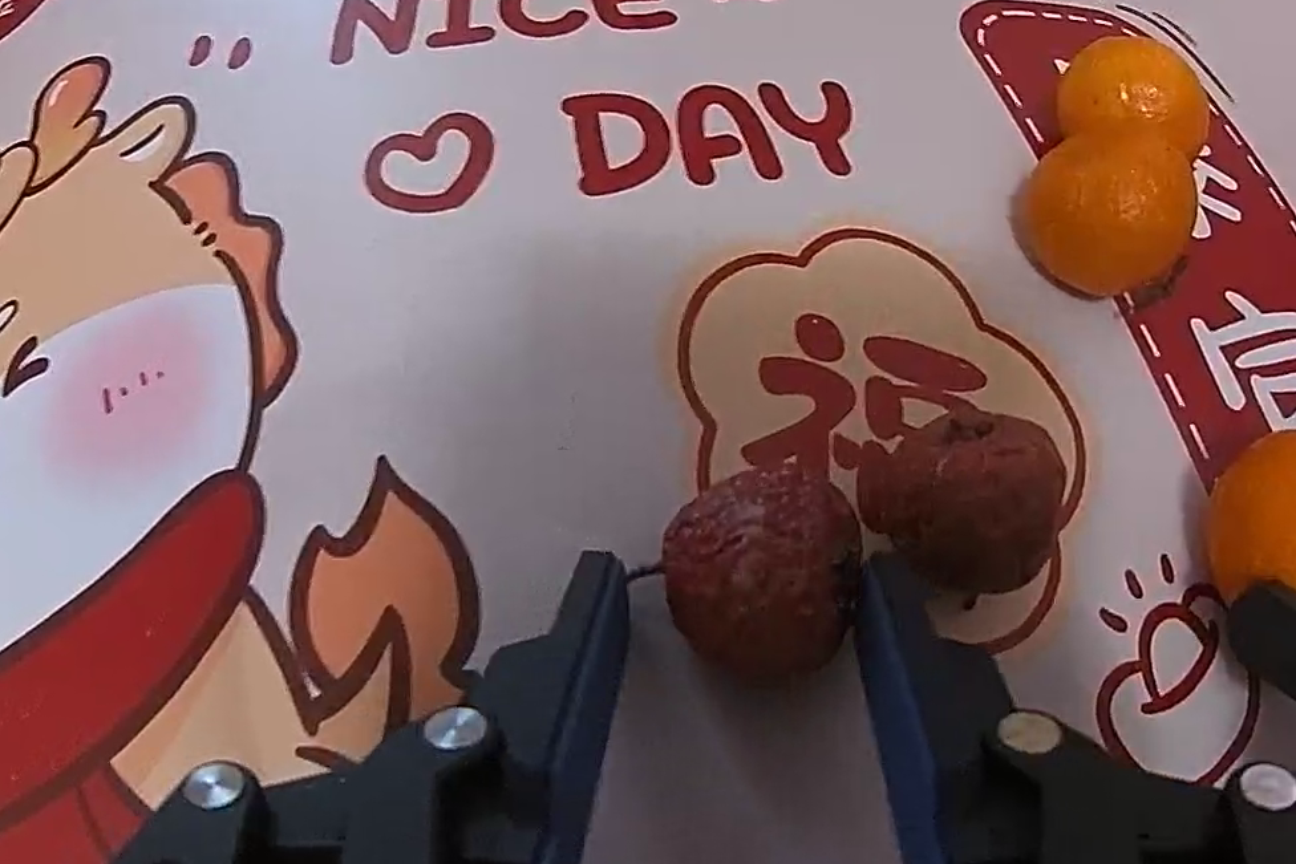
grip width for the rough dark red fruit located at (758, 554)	0.028 meters
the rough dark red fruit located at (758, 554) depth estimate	0.108 meters
